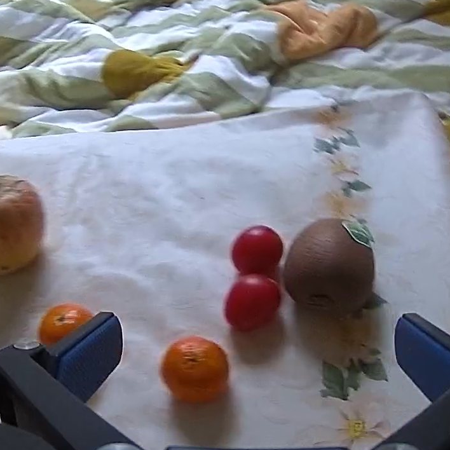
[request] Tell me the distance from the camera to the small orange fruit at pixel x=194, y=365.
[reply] about 22.0 cm
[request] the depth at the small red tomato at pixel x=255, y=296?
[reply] about 25.2 cm
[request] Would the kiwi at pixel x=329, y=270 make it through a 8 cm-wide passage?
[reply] yes
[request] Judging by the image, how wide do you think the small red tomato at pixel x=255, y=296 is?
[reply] about 2.8 cm
